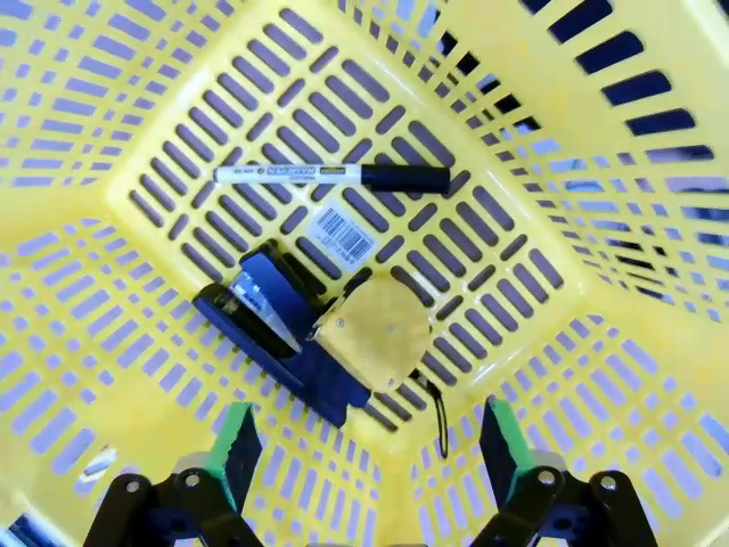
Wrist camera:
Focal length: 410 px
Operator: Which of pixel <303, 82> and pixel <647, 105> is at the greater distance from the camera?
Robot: pixel <303, 82>
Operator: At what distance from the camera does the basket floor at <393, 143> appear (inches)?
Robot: 9.1
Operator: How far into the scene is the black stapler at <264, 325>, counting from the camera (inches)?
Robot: 9.0
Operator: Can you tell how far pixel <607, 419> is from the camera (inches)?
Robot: 6.9
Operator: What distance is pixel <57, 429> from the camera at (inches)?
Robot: 5.0
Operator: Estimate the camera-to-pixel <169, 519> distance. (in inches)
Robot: 3.1
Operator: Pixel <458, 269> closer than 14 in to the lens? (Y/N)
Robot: Y.
